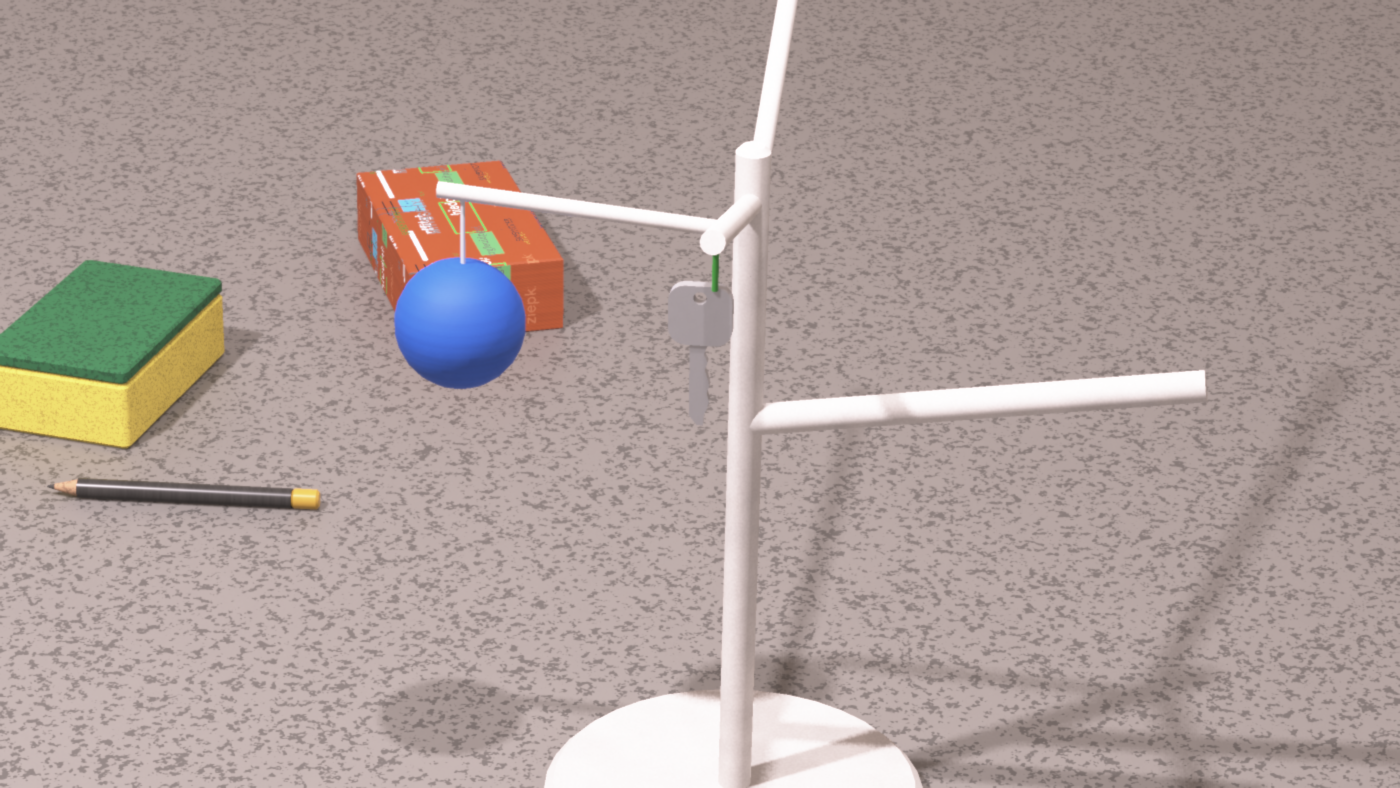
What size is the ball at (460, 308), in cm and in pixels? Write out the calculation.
True size ≈ 4.2 cm
Edge pixels: (460, 258), (460, 388)
Size in pixels = 388 - 258 = 130 px
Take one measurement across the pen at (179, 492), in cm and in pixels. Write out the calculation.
True size ≈ 11.0 cm
Edge pixels: (47, 486), (320, 499)
Size in pixels = √((320 - 47)² + (499 - 486)²) = 273 px
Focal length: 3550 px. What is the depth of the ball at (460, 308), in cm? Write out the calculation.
Depth = focal length · true size / size in pixels = 3550 · 4.2 / 130 = 114.7 cm
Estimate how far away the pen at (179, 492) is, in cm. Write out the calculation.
Depth = focal length · true size / size in pixels = 3550 · 11.0 / 273 = 143.0 cm
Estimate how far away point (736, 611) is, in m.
1.18
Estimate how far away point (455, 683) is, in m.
1.30
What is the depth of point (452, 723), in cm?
127.4
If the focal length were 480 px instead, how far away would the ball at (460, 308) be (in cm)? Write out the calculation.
Depth = focal length · true size / size in pixels = 480 · 4.2 / 130 = 15.5 cm
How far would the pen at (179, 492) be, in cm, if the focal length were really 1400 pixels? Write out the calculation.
Depth = focal length · true size / size in pixels = 1400 · 11.0 / 273 = 56.4 cm
